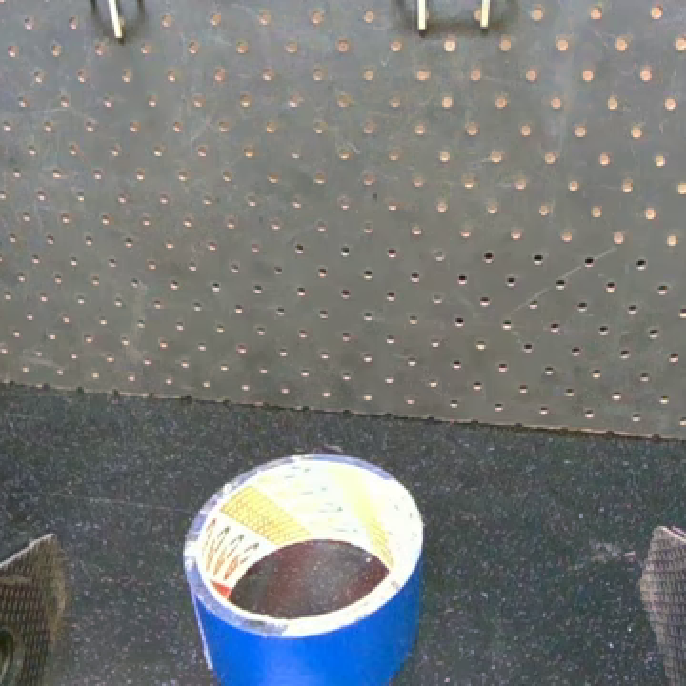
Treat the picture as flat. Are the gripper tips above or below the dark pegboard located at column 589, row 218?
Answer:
Below.
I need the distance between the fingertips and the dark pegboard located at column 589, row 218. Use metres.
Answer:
0.261 m.
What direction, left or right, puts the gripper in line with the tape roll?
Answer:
Left.
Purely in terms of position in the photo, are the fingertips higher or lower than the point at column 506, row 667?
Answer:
Higher.
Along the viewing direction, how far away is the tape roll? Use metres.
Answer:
0.286 m.
